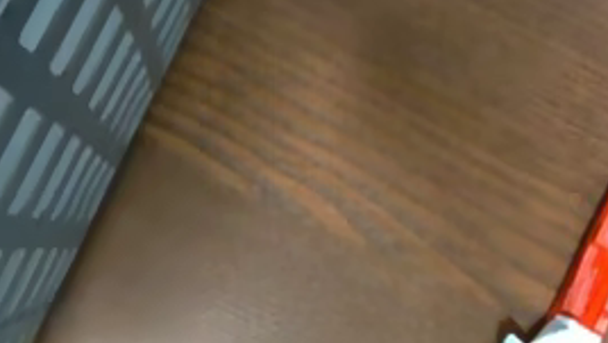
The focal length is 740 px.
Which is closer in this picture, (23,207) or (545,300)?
(23,207)

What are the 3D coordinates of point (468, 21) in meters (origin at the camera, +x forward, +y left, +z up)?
(0.384, -0.087, 0.079)

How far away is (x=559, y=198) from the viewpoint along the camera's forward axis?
1.218 feet

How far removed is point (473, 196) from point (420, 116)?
4.8cm

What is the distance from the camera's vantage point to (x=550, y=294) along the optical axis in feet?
1.20

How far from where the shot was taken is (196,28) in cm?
38.2

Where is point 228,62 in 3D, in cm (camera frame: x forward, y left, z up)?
(37.8, 3.8, 5.5)

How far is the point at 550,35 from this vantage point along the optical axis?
38.4 cm

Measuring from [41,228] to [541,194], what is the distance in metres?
0.24

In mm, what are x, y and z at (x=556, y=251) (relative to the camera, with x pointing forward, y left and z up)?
(367, -129, -40)

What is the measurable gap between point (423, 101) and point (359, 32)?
0.159 ft

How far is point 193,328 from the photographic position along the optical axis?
0.36 meters

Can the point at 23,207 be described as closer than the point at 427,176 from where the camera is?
Yes

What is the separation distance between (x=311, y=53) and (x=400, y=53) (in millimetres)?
46

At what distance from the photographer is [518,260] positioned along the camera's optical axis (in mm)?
367

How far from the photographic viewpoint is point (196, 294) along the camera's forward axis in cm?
36.2

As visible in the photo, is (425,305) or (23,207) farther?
(425,305)

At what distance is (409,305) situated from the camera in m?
0.36

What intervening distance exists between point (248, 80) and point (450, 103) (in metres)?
0.10

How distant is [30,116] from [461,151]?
0.24 metres

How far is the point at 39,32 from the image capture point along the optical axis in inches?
6.41
